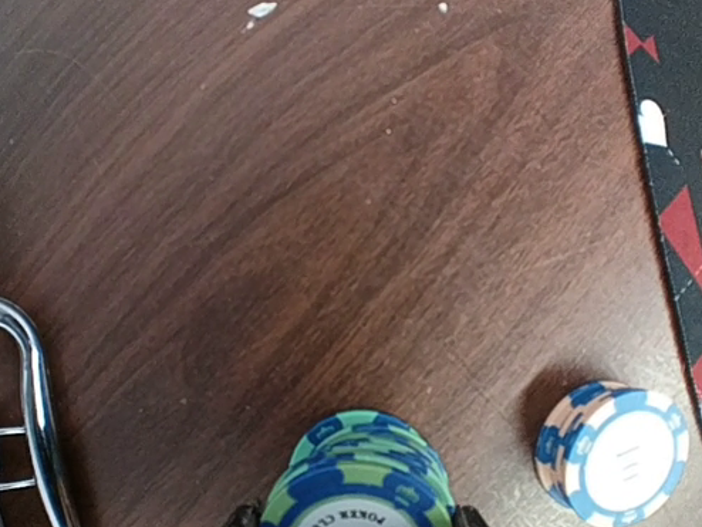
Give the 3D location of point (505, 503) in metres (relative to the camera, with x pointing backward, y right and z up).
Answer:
(-0.121, 0.045, -0.069)

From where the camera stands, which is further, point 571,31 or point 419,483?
point 571,31

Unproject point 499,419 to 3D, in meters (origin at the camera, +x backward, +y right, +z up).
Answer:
(-0.123, 0.041, -0.043)

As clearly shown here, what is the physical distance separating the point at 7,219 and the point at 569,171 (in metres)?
0.18

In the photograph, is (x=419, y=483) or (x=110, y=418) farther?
(x=110, y=418)

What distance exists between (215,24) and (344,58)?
0.04 meters

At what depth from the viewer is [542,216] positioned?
0.413ft

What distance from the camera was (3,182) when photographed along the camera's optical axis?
0.13m

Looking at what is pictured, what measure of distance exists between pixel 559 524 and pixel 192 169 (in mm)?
151

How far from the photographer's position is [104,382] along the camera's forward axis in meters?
0.13

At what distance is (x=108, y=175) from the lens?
0.13 meters

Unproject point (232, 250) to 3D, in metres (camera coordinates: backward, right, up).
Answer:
(-0.127, -0.032, 0.004)

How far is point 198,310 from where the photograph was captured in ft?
0.41

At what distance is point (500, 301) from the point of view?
4.91 inches

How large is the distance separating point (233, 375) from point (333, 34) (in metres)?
0.10

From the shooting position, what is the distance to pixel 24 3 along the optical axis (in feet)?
0.45

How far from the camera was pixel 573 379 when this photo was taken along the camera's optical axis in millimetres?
123

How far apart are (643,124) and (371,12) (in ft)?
0.29

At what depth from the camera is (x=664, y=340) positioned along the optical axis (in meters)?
0.12

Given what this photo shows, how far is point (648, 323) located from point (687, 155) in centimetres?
5.5
